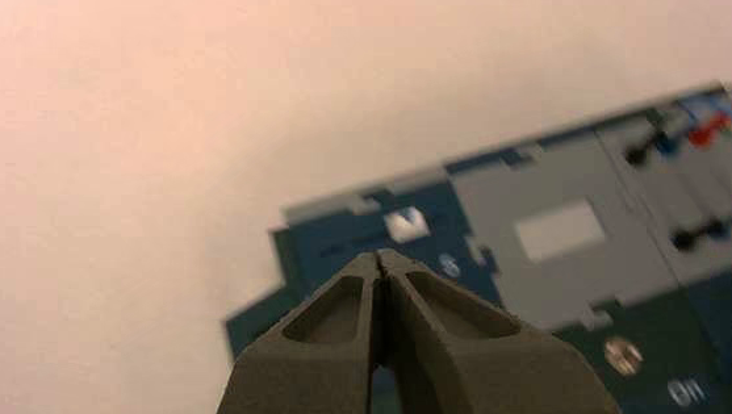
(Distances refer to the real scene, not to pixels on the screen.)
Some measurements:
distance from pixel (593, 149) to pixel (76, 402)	36 cm
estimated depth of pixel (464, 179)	34 cm
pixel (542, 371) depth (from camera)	8 cm
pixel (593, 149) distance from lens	35 cm
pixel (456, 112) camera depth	45 cm
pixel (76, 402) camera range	36 cm
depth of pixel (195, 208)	41 cm
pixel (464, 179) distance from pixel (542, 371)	26 cm
